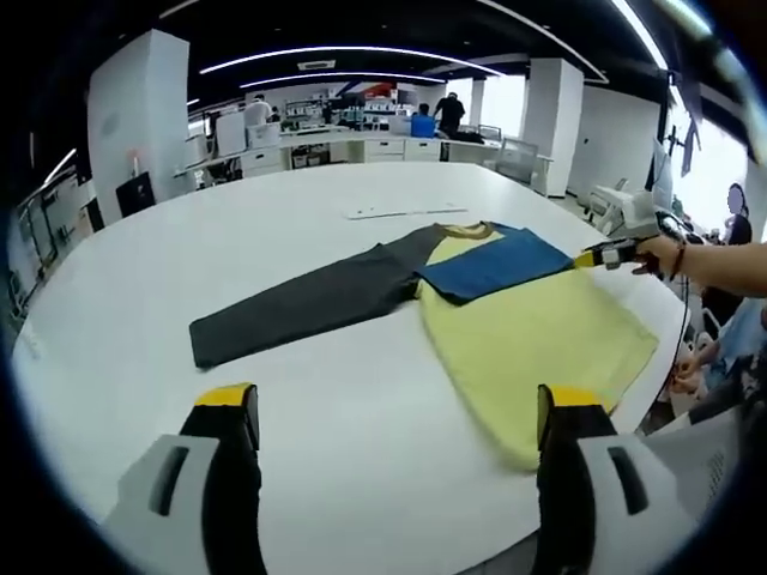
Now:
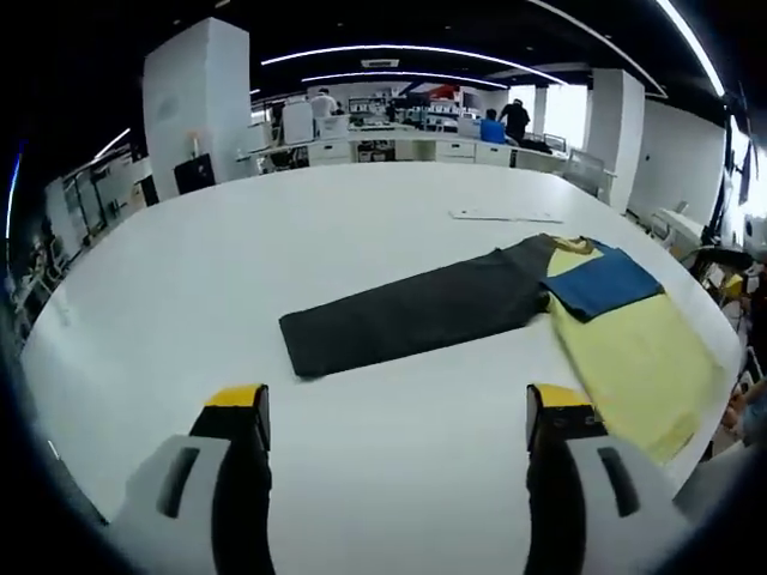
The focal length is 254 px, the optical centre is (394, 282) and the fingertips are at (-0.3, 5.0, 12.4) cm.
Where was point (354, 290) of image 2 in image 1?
[250, 293]
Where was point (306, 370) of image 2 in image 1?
[205, 362]
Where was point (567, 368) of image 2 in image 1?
[432, 352]
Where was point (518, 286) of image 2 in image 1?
[390, 277]
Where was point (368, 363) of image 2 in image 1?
[250, 353]
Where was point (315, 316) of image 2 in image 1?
[218, 319]
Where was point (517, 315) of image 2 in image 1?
[380, 305]
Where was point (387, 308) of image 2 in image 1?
[269, 307]
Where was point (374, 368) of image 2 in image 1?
[256, 357]
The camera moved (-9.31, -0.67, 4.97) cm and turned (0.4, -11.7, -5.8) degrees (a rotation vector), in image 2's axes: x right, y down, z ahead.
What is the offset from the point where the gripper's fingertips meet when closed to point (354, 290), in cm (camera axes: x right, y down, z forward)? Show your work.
In image 1: (250, 293)
Lens distortion: too large to triangulate
Estimated depth ≈ 30.3 cm
Right of the camera = (x − centre x) × depth ÷ focal length = (354 − 394) × 30.3 ÷ 254 = -4.8 cm
Down from the camera = (y − centre y) × depth ÷ focal length = (290 − 282) × 30.3 ÷ 254 = 1.0 cm
Offset = (right, down, depth) − fingertips = (-4.8, 1.0, 30.3) − (-0.3, 5.0, 12.4) = (-4.5, -4.0, 17.9) cm
Between the fingers? no
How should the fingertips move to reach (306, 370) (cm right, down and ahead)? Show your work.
In image 1: (205, 362)
Lens distortion: too large to triangulate
Estimated depth ≈ 21.0 cm
Right of the camera ≈ -8.0 cm
Down from the camera ≈ 8.0 cm
Offset = (right, down, depth) − fingertips = (-8.0, 8.0, 21.0) − (-0.3, 5.0, 12.4) = (-7.7, 3.0, 8.6) cm
Between the fingers? no
